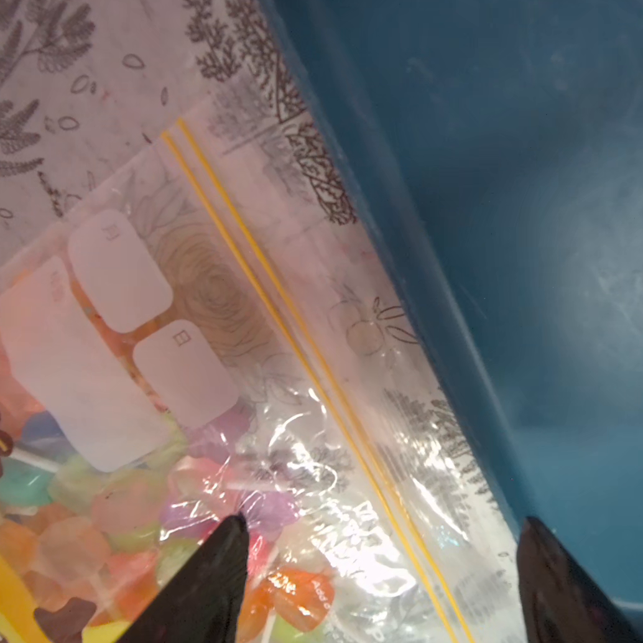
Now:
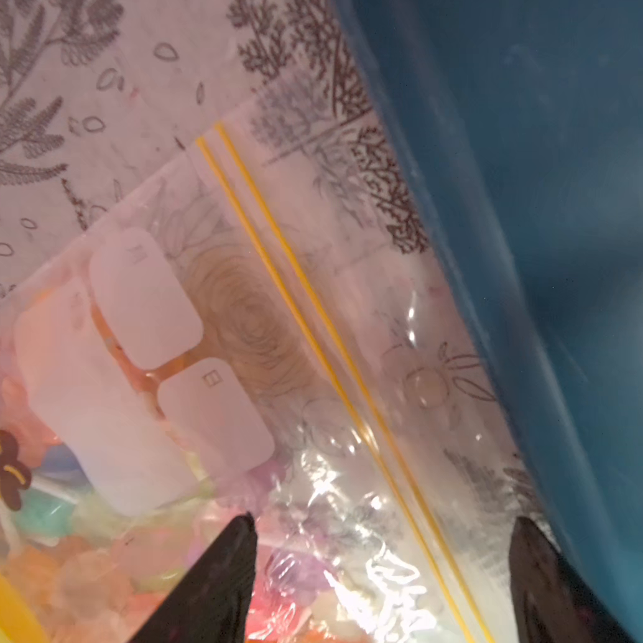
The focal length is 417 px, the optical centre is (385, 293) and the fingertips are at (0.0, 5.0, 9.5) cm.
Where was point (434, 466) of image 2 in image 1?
[375, 405]
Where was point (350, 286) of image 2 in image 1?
[297, 254]
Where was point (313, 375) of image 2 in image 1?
[269, 333]
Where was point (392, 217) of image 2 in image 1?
[329, 195]
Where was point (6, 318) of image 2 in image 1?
out of view
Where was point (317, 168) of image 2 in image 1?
[265, 156]
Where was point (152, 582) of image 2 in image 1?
[129, 541]
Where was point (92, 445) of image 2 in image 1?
[72, 408]
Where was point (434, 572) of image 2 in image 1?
[381, 498]
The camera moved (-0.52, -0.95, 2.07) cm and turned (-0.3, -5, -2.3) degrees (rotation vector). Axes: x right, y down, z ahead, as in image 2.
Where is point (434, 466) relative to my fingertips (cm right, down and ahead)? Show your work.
Same point in image 1: (375, 405)
Lens distortion: small
Without the rotation = (375, 405) rotated by (0.3, 5, 2.3) degrees = (407, 403)
Shift in y = 403 − 466 = -63 px
Pixels from centre = 403 − 293 = 110 px
Depth = (focal length × move down − pixels from centre × move ahead) / shift = (417 × (-0.95) − 110 × 2.07) / (-63) = (-396.15 − 227.7) / (-63) = -623.85 / (-63) = 9.9 cm
Right of the camera ≈ 1.2 cm
Down from the camera ≈ 3.8 cm
From the fingertips = (right, down, depth) − fingertips = (1.2, 3.8, 9.9) − (0.0, 5.0, 9.5) = (1.2, -1.2, 0.4) cm
Between the fingers? maybe
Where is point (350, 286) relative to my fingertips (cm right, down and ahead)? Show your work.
Same point in image 1: (297, 254)
Lens distortion: small
Without the rotation = (297, 254) rotated by (0.3, 5, 2.3) degrees = (336, 250)
Shift in y = 250 − 286 = -36 px
Pixels from centre = 250 − 293 = -43 px
Depth = (focal length × move down − pixels from centre × move ahead) / shift = (417 × (-0.95) − (-43) × 2.07) / (-36) = (-396.15 − (-89.01)) / (-36) = -307.14 / (-36) = 8.5 cm
Right of the camera = (x − centre x) × depth / focal length = (350 − 385) × 8.5 / 417 = -0.7 cm
Down from the camera = (y − centre y) × depth / focal length = (286 − 293) × 8.5 / 417 = -0.1 cm
From the fingertips = (right, down, depth) − fingertips = (-0.7, -0.1, 8.5) − (0.0, 5.0, 9.5) = (-0.7, -5.1, -1.0) cm
Between the fingers? no
